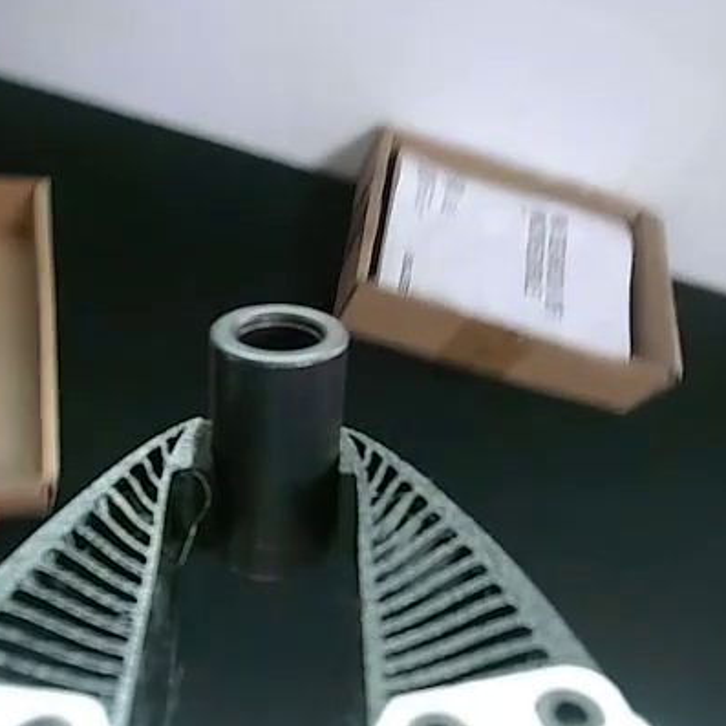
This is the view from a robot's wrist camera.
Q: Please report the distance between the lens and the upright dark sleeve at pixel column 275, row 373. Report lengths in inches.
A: 4.5
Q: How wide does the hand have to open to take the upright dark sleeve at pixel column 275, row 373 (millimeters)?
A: 19
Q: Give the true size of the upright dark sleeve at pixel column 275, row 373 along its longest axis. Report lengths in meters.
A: 0.042
